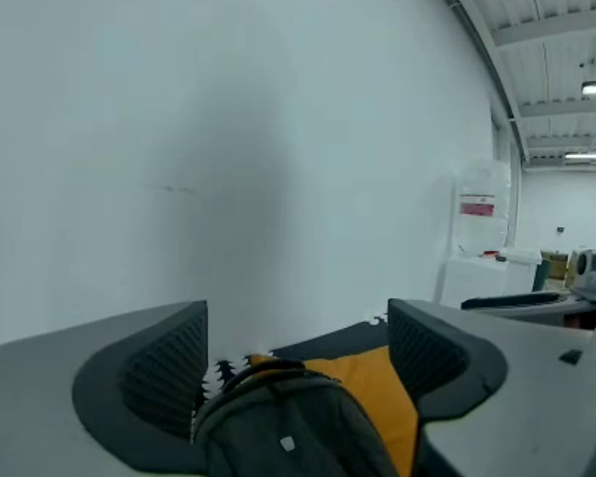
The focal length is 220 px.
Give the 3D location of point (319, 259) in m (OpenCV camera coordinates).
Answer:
(0.056, 0.055, 0.591)

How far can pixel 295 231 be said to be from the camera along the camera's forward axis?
20.99 inches

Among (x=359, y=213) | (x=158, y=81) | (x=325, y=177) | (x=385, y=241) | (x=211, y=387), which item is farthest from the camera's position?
(x=385, y=241)

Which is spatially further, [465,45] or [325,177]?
[465,45]

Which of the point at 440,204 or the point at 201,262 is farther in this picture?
the point at 440,204

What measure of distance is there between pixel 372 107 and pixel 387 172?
0.733ft

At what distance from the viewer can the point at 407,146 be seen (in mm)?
743

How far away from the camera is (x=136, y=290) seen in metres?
0.369

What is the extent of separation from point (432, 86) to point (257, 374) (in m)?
1.300

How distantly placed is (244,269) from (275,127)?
320mm

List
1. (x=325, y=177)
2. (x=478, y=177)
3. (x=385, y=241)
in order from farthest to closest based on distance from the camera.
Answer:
(x=478, y=177), (x=385, y=241), (x=325, y=177)

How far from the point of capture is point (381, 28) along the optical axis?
0.579 m

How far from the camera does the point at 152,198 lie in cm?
35.5

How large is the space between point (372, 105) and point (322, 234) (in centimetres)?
44.9

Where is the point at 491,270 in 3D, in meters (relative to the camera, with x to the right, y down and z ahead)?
(0.865, 0.185, 0.825)

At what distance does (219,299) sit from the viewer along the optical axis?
46.1 centimetres

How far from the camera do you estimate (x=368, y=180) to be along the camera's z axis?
645 millimetres

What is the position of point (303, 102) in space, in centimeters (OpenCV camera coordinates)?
(1.1, -33.0, 47.7)

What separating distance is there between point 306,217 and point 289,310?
23.9 cm

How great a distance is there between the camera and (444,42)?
2.927 ft

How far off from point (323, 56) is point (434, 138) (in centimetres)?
69.5

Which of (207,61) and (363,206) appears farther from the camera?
(363,206)

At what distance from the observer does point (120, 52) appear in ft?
0.829
